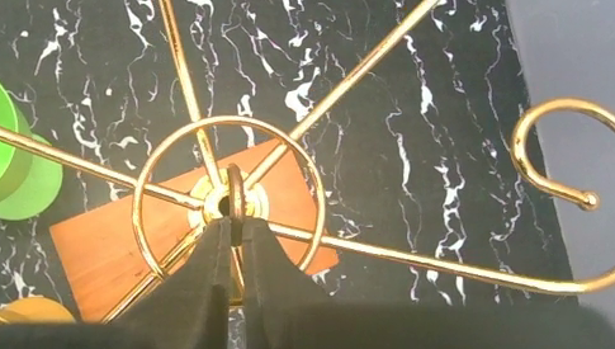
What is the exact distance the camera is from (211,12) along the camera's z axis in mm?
505

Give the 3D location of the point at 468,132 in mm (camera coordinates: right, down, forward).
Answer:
(155, -41, 555)

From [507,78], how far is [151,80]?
1.160 ft

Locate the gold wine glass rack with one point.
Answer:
(417, 260)

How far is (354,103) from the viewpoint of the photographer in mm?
528

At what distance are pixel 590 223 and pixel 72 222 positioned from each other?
458 millimetres

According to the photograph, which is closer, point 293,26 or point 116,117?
point 116,117

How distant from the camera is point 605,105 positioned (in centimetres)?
48.5

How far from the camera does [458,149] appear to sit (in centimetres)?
54.9

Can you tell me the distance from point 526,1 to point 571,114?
0.12 m

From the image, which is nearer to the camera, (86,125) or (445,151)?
(86,125)

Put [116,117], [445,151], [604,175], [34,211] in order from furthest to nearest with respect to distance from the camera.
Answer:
[445,151], [604,175], [116,117], [34,211]

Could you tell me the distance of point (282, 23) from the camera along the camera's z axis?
1.711 feet

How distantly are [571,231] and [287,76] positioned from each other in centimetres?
30.9

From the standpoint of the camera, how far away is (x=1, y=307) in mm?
422

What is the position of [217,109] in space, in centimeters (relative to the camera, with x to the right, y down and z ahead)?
(-8.3, -5.9, 49.3)

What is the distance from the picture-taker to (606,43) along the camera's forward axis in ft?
1.55

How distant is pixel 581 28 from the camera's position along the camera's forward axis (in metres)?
0.50
